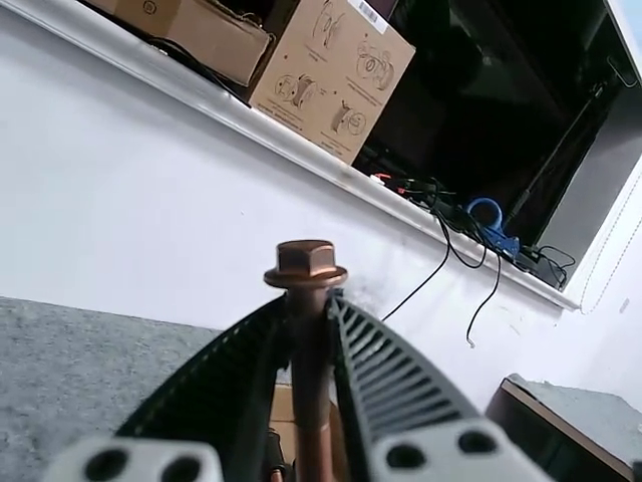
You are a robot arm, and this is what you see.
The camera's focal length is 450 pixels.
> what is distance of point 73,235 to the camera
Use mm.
I'd estimate 435 mm.
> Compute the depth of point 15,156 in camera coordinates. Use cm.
I'd say 38 cm.
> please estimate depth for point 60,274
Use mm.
That's 442 mm.
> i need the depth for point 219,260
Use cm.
Around 54 cm.
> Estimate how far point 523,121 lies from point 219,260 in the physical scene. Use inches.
26 in or so.
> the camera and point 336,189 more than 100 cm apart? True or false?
false
